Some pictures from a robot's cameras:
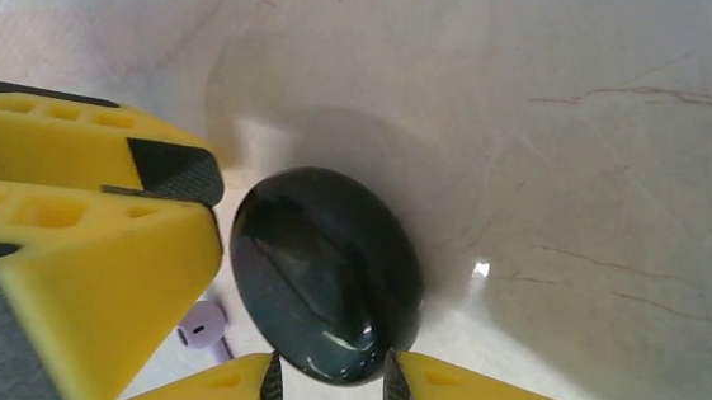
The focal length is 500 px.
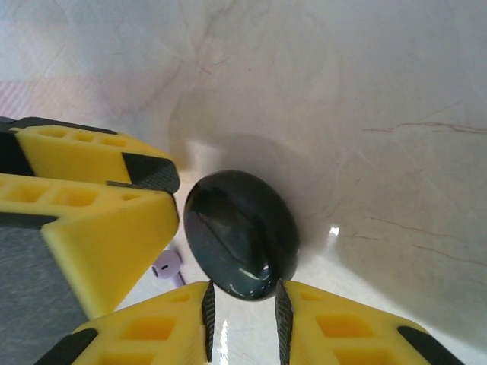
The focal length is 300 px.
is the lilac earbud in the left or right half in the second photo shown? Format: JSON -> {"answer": "left"}
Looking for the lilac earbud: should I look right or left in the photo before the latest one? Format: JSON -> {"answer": "left"}
